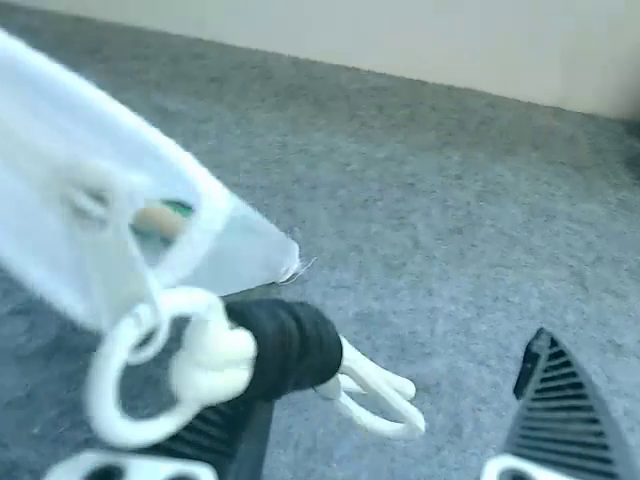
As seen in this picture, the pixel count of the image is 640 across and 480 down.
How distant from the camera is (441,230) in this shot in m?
0.319

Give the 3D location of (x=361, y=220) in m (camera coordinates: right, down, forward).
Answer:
(0.020, -0.014, 0.313)

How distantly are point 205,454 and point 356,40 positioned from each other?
433 millimetres

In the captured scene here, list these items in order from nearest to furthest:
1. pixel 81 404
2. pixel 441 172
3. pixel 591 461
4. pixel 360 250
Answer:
pixel 591 461, pixel 81 404, pixel 360 250, pixel 441 172

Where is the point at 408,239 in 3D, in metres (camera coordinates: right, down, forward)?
(0.052, -0.001, 0.307)

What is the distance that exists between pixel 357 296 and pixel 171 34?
33.9 cm

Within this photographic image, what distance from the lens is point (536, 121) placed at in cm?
44.1

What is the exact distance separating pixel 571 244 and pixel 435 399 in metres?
0.178

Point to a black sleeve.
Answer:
[285,345]

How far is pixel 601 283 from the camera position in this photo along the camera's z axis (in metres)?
0.313

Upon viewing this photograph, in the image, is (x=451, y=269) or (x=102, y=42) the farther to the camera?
(x=102, y=42)

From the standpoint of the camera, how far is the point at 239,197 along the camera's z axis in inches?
12.16

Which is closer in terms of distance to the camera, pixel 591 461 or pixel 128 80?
pixel 591 461

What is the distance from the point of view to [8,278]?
0.238 metres

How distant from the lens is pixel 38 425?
0.195m

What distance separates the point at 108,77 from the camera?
379 mm

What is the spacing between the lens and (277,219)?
0.300m

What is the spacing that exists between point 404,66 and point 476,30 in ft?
0.241
